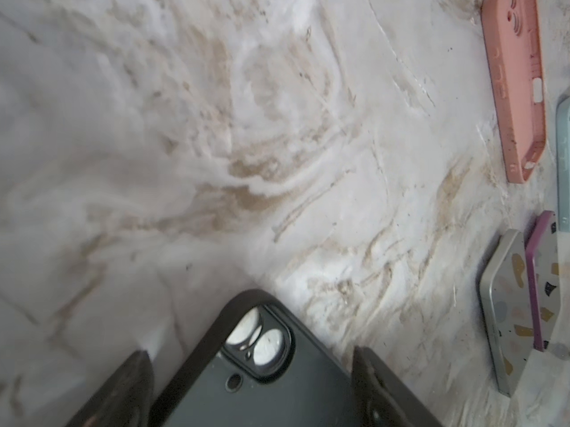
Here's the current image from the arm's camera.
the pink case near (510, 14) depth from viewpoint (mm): 235
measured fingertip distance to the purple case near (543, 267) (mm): 366
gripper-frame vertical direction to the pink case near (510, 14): up
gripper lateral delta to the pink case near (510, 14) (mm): 206 right
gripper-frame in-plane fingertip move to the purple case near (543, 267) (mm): 301 right, 107 down
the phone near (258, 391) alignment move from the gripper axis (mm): 4 right, 30 down
